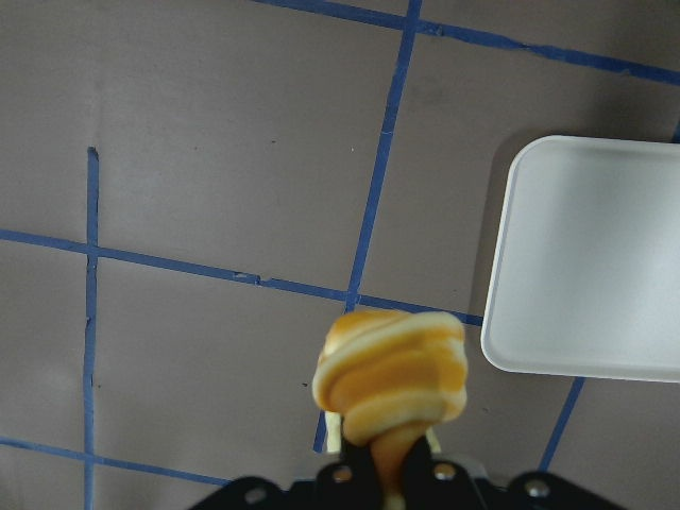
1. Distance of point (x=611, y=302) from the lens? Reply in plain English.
Point (x=611, y=302) is at a depth of 45.4 cm.
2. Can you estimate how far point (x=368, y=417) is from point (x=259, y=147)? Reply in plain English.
The distance separating point (x=259, y=147) and point (x=368, y=417) is roughly 33.2 cm.
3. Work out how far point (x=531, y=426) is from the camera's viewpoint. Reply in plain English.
Point (x=531, y=426) sits 50.3 cm from the camera.
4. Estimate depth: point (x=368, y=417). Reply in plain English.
The estimated depth of point (x=368, y=417) from the camera is 12.8 cm.
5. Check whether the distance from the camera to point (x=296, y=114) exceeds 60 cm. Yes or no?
no
